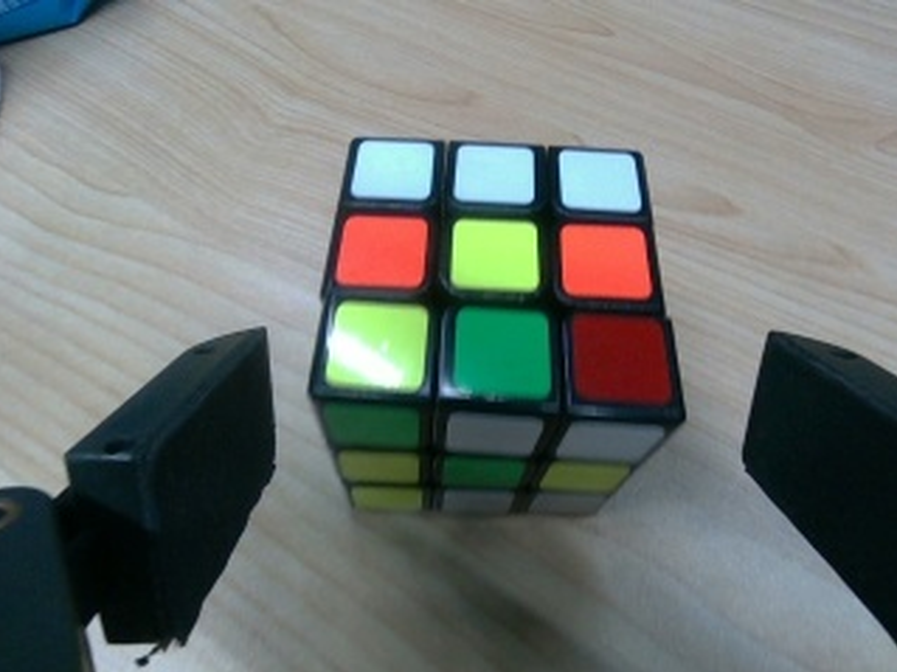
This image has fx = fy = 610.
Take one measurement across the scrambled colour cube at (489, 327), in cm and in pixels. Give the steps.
Physical size ≈ 5.0 cm
Edges: (323, 322), (674, 334)
Apparent size = √((674 - 323)² + (334 - 322)²) = 351 px
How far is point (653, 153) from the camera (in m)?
0.20
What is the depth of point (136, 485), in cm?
6.0
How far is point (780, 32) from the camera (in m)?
0.23
